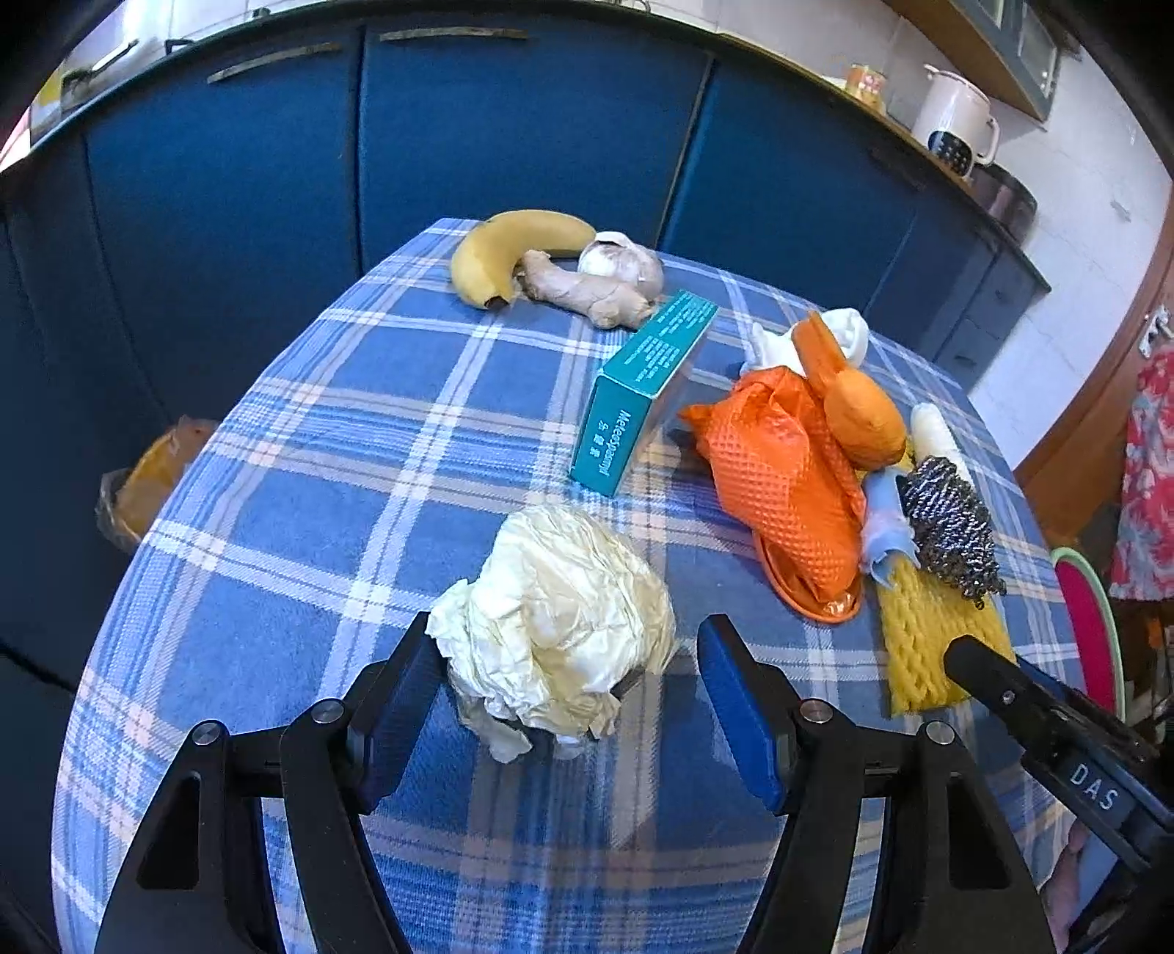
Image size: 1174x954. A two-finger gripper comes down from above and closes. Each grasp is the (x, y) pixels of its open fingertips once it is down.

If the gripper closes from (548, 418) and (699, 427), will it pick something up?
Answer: Yes

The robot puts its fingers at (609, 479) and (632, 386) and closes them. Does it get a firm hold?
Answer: No

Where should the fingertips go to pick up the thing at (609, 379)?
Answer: [[585, 392], [687, 434]]

